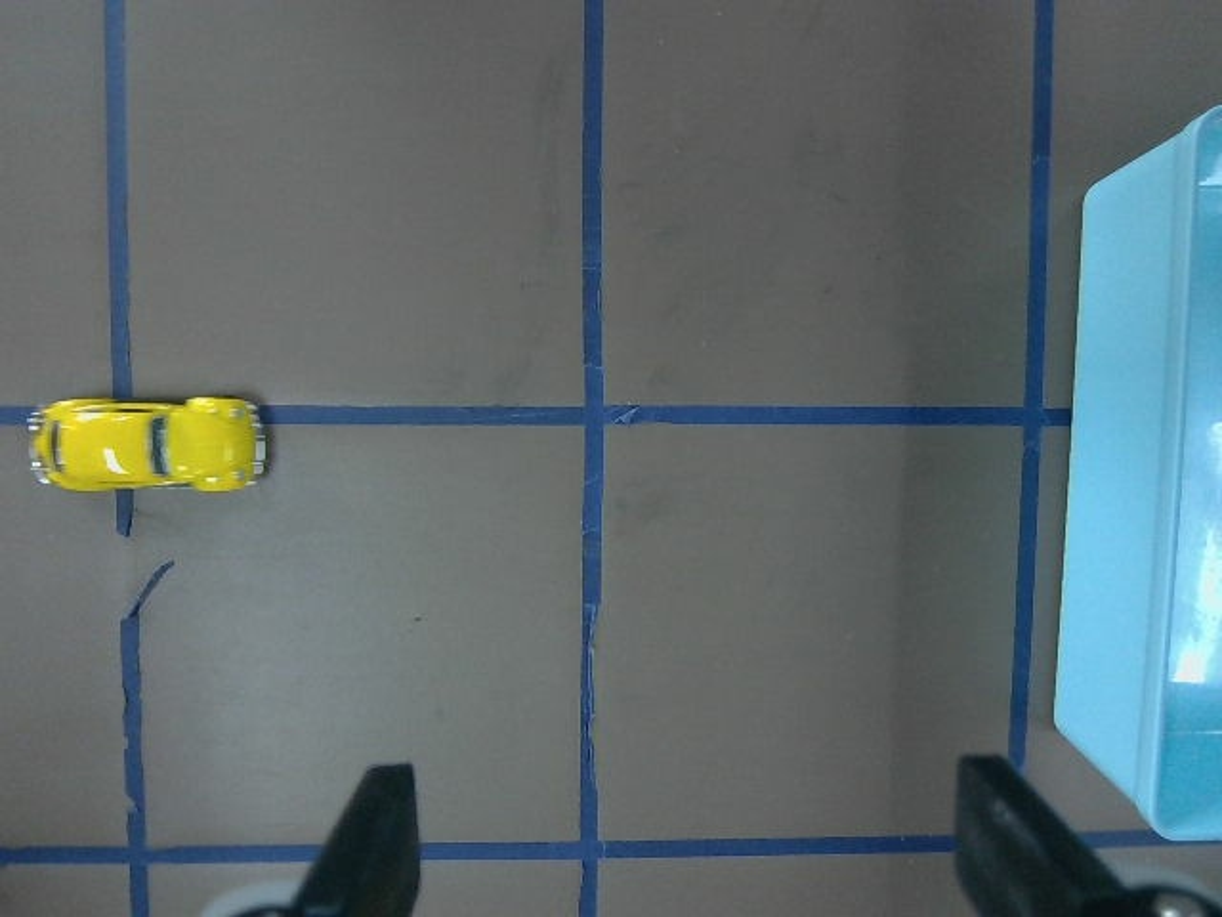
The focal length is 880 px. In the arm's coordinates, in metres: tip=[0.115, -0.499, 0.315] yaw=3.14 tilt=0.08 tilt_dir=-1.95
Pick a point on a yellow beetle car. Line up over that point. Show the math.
Yellow beetle car: pixel (90, 444)
Going straight down, the gripper lands at: (622, 558)
Offset right in the image ≈ -0.266 m
Offset up in the image ≈ 0.068 m
Image right, in the arm's axes = (cos(yaw), sin(yaw)) = (cos(3.14), sin(3.14)) = (-1.000, 0.002)
Image up, in the arm's axes = (-sin(yaw), cos(yaw)) = (-0.002, -1.000)
Move = offset right × image right + offset up × image up = -0.266 × (-1.000, 0.002) + 0.068 × (-0.002, -1.000) = (0.266, -0.069) m
Goal = tip + move = (0.115, -0.499) + (0.266, -0.069) = (0.381, -0.568) m
Length of the move = √(0.266² + (-0.069)²) = 0.275 m
Already lined up (within 0.02 m)? 0.275 ≥ 0.02, so no
